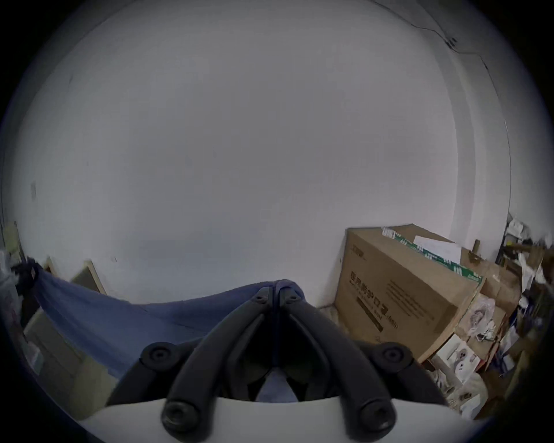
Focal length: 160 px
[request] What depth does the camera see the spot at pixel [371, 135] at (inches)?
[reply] The camera is 25.0 in from the spot at pixel [371, 135].
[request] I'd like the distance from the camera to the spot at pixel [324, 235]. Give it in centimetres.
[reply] Approximately 74.7 cm.
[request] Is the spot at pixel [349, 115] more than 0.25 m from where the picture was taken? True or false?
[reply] true
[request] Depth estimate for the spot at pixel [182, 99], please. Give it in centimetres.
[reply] Roughly 47.0 cm from the viewpoint.
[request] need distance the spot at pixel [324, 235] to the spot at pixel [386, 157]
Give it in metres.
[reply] I'd say 0.528 m.
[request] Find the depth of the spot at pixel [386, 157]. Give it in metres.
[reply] I'd say 0.679 m.
